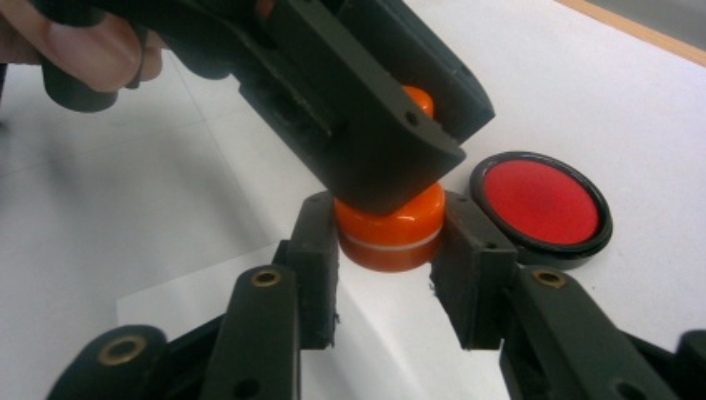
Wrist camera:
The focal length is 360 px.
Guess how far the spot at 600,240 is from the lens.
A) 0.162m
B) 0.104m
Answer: A
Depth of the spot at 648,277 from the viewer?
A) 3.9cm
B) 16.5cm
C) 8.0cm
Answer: B
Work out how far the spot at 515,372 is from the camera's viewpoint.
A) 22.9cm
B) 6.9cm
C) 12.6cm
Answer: B
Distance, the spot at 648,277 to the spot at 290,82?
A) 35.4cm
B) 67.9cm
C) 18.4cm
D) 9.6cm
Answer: C
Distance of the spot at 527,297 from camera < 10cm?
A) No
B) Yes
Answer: B
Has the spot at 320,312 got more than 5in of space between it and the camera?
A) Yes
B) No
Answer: B
